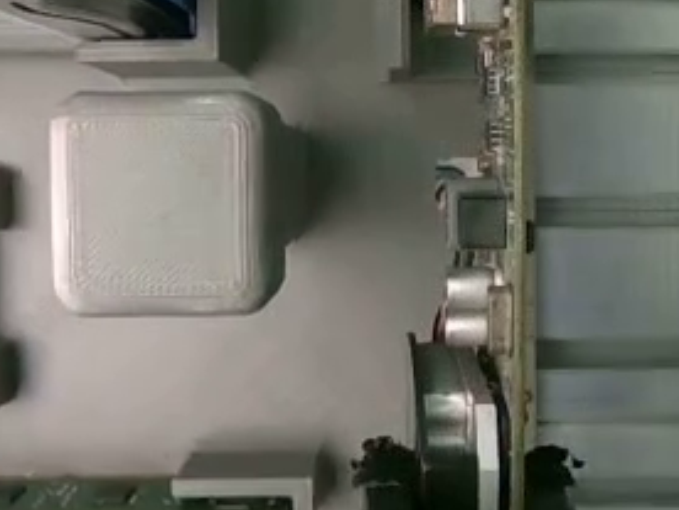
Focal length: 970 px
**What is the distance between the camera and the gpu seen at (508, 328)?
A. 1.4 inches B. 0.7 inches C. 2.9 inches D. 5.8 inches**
D.

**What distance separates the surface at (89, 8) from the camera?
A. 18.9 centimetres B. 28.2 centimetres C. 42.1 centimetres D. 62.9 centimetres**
A.

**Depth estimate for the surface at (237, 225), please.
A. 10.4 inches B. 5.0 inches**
B.

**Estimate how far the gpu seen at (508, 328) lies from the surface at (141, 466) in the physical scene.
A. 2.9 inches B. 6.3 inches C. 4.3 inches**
B.

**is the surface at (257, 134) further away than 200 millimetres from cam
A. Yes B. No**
B.

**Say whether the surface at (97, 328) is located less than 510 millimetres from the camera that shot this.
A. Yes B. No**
A.

